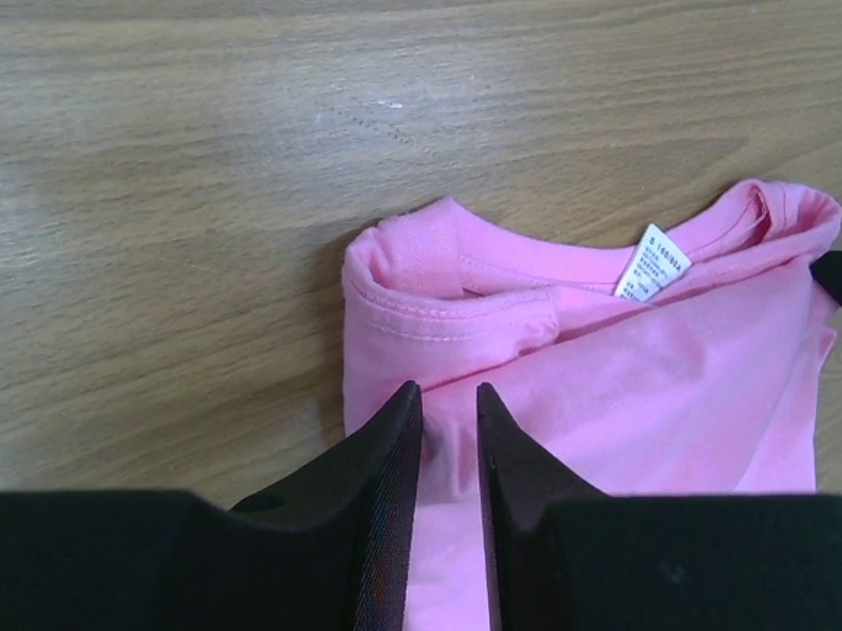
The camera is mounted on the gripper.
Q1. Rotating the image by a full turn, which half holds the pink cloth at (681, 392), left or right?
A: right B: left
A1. A

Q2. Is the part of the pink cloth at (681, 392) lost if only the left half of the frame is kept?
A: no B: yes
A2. B

